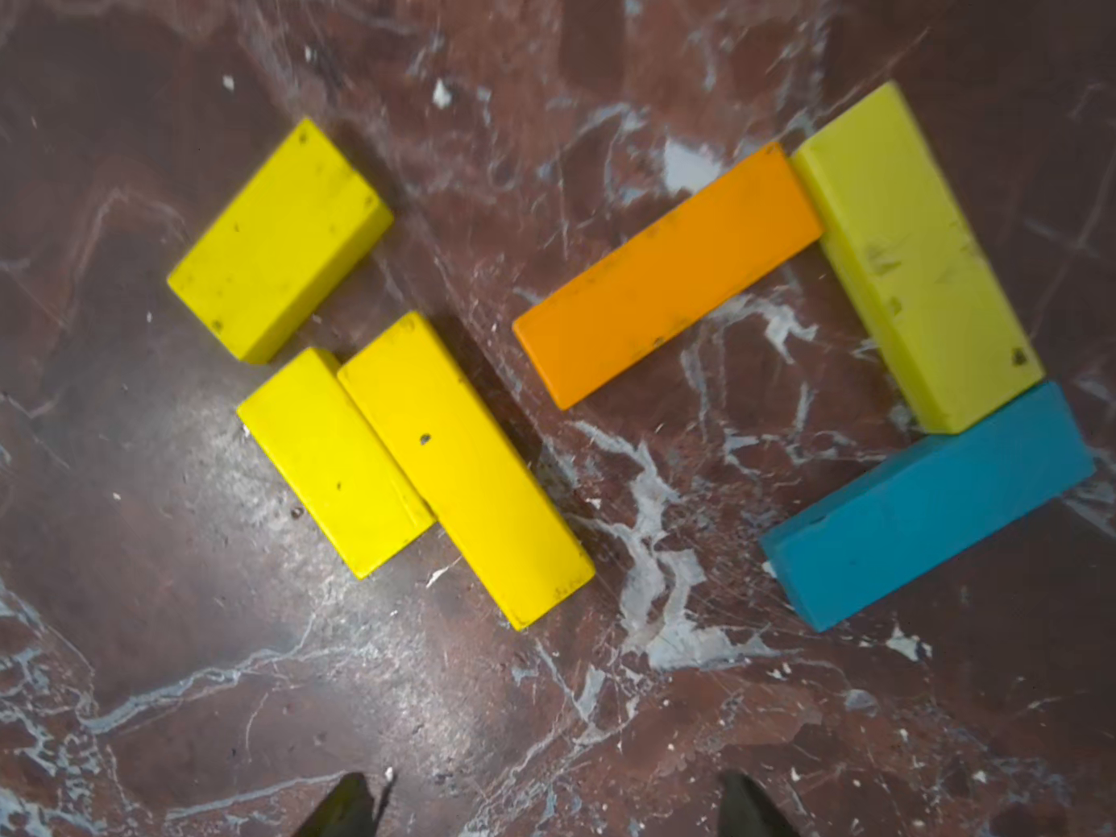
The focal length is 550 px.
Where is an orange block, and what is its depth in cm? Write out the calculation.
Position in the image: (717, 243)
Endpoints: (535, 366), (800, 186)
Span in pixels = sqrt((800 - 535)**2 + (366 - 186)**2) = 320 px
Actual span ~ 8.7 cm
Depth = focal length * actual span / span in pixels = 550 * 8.7 / 320 = 15.0 cm
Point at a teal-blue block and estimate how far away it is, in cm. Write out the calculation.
Position in the image: (959, 485)
Endpoints: (784, 587), (1072, 420)
Span in pixels = sqrt((1072 - 784)**2 + (587 - 420)**2) = 333 px
Actual span ~ 9.3 cm
Depth = focal length * actual span / span in pixels = 550 * 9.3 / 333 = 15.4 cm
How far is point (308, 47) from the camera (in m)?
0.164
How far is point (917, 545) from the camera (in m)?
0.161
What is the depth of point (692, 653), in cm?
18.0
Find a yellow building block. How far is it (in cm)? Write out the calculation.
Position in the image: (427, 414)
Endpoints: (376, 340), (559, 601)
Span in pixels = sqrt((559 - 376)**2 + (601 - 340)**2) = 319 px
Actual span ~ 8.9 cm
Depth = focal length * actual span / span in pixels = 550 * 8.9 / 319 = 15.3 cm
